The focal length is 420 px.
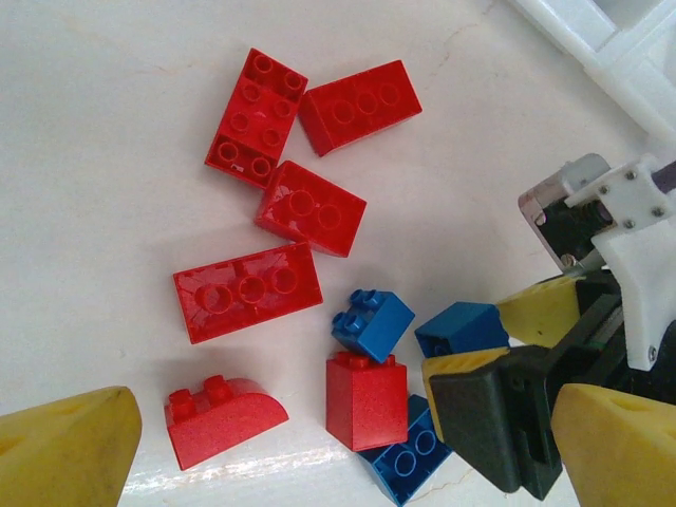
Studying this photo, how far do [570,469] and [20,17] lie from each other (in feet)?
0.83

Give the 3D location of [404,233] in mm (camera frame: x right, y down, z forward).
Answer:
(40, -11, 252)

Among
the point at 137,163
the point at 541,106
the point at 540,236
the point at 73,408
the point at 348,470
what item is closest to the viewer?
the point at 73,408

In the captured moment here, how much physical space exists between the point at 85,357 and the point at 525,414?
0.608 feet

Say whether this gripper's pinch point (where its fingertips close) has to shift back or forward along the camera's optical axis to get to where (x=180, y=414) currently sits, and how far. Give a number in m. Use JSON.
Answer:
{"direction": "forward", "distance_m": 0.076}

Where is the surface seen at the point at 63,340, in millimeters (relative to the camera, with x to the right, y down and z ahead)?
(-117, 37, 175)

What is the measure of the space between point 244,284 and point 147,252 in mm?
48

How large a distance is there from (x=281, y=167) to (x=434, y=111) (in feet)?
0.41

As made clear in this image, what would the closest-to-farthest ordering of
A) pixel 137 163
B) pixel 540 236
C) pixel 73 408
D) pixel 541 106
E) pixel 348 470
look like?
pixel 73 408
pixel 540 236
pixel 137 163
pixel 348 470
pixel 541 106

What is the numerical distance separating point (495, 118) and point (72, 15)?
25.4 cm

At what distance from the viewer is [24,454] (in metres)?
0.06

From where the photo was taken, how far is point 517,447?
0.17 metres

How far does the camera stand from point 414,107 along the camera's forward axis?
234 mm

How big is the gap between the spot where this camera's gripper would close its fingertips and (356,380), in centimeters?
10.8

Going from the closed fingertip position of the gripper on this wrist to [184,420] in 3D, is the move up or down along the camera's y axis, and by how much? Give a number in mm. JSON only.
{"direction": "down", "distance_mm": 33}

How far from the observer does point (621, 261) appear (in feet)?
0.47

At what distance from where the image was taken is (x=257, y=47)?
220 millimetres

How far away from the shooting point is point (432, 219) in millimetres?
262

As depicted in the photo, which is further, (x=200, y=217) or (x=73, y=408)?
(x=200, y=217)

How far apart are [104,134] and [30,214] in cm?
4.6

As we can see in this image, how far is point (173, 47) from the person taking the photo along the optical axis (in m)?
0.20

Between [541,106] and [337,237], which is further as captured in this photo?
[541,106]

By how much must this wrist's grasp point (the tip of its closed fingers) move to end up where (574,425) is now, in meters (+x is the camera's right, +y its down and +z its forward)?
(0.048, 0.001, -0.007)

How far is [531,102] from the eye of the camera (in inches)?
12.14

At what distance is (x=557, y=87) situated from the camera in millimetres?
322

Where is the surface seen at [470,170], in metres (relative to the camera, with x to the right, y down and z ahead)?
(0.089, -0.055, 0.278)

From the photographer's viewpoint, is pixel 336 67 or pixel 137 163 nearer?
pixel 137 163
